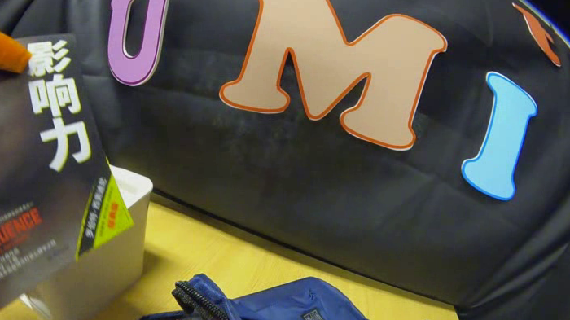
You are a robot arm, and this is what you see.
Q: distance between the white bookshelf at <107, 258> and the point at <134, 46>?
Approx. 49.0 cm
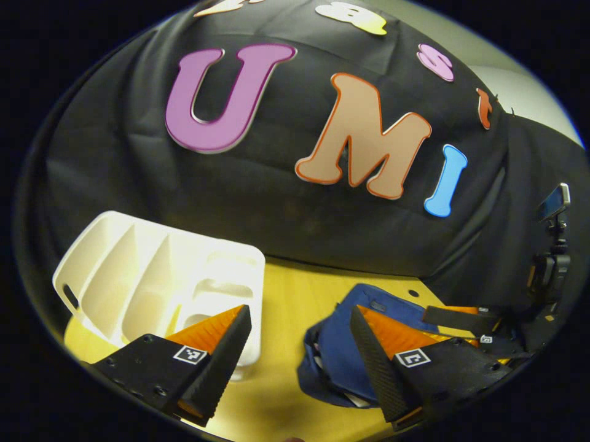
Q: distance between the point at <299, 374> and the point at <420, 175>?
Approx. 63.5 cm
